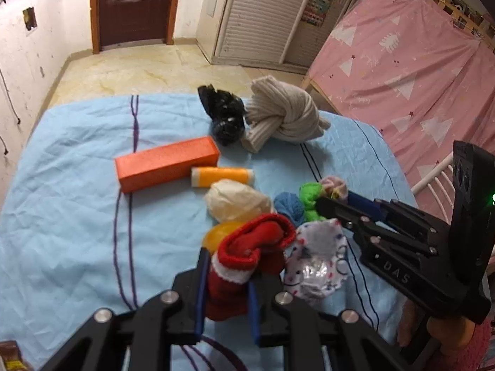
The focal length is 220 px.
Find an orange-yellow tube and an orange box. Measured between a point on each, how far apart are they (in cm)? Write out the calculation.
Orange-yellow tube: pixel (204, 176), depth ≈ 18.4 cm
Orange box: pixel (156, 165), depth ≈ 16.9 cm
Difference across the image ≈ 3.8 cm
Depth difference = 18.4 - 16.9 = 1.5 cm
Distance = √(difference across the image² + depth difference²) = √(3.8² + 1.5²) = 4.1 cm
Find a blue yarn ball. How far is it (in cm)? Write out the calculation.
Pixel: (288, 204)
Edge pixels: (277, 195), (304, 217)
Size in the image = √((304 - 277)² + (217 - 195)²) = 35 px
Real size ≈ 3.0 cm
Depth = focal length · real size / size in the image = 220 · 3.0 / 35 = 18.9 cm
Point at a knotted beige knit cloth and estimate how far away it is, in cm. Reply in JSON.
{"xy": [280, 109], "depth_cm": 20.2}
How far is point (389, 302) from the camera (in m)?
0.173
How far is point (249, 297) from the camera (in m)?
0.090
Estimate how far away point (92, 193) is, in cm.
16.7
